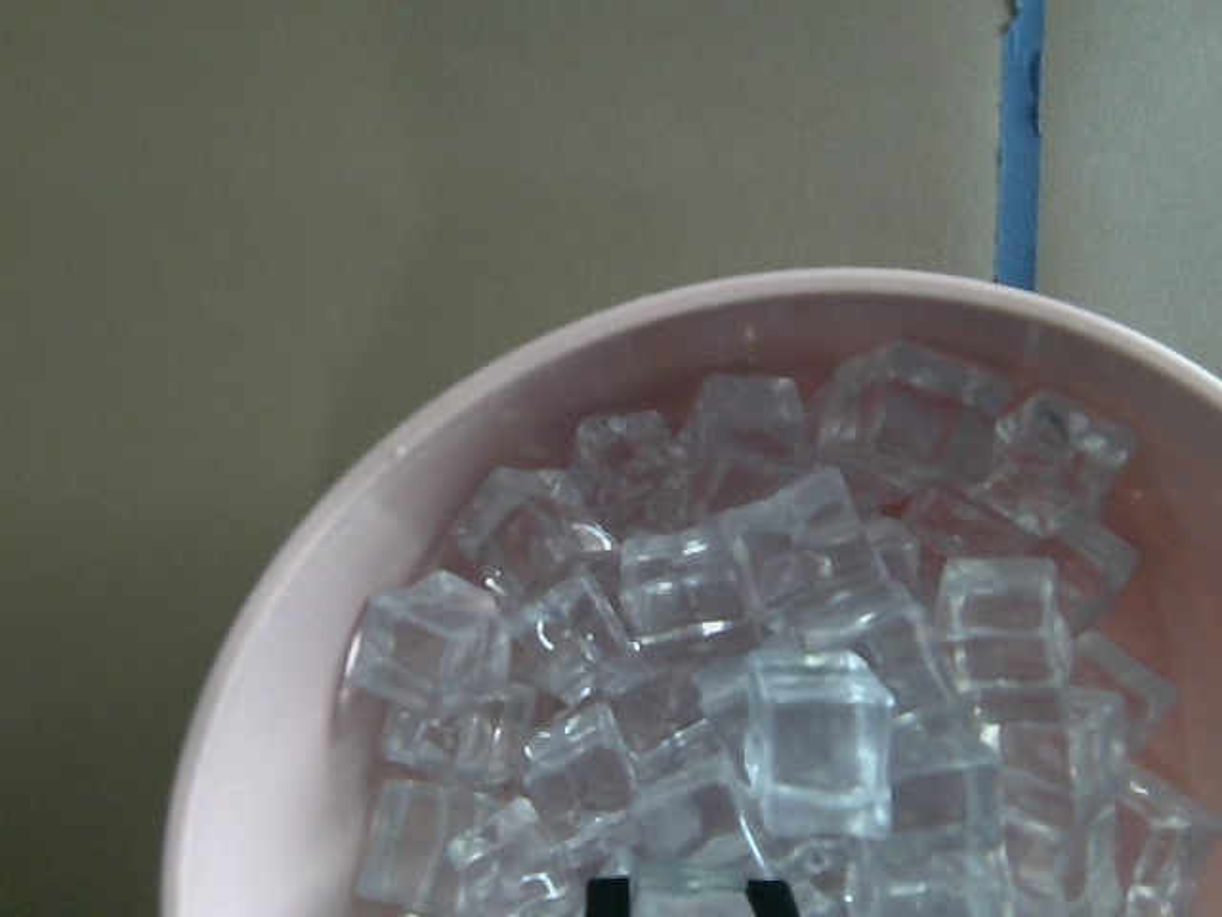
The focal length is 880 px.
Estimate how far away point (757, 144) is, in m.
0.220
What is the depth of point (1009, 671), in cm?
16.5
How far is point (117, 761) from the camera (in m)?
0.234
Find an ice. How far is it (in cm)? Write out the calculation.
Location: (818, 744)
Endpoints: (812, 834), (818, 651)
Span in pixels = √((818 − 812)² + (834 − 651)²) = 183 px
Physical span ≈ 3.0 cm
Depth = focal length × physical span / span in pixels = 880 × 3.0 / 183 = 14.4 cm
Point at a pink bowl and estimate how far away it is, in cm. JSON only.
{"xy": [289, 763], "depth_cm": 16.1}
